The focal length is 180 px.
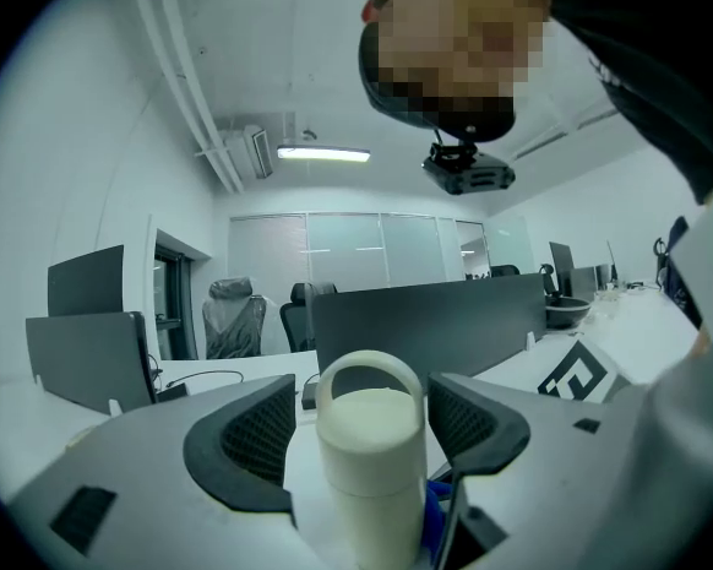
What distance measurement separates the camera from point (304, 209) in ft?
8.681

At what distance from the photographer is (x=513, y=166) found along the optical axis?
105.56 inches

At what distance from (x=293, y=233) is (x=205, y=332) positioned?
184.6 cm

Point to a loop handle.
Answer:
(369, 367)

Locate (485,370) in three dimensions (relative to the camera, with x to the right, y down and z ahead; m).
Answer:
(0.345, 0.231, 0.406)

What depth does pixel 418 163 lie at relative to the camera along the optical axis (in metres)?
3.208

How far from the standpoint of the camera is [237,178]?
6.944 feet

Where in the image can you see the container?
[366, 479]

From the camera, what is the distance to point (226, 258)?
2295 millimetres

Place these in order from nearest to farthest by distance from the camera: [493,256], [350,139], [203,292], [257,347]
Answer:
[257,347], [203,292], [350,139], [493,256]

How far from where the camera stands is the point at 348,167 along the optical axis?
2860 mm

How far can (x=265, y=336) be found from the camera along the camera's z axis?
1221 millimetres

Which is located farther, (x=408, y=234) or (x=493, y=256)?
(x=493, y=256)

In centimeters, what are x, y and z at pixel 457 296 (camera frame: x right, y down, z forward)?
(22.5, 2.4, 38.0)

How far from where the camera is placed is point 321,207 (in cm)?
270.8

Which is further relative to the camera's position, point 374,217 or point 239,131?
point 374,217

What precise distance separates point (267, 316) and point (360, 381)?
3.625 feet

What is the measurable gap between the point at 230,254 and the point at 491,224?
498.5cm

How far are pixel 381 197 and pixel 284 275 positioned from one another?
201.0 centimetres

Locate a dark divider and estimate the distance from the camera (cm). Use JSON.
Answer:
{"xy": [425, 325], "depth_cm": 35.6}
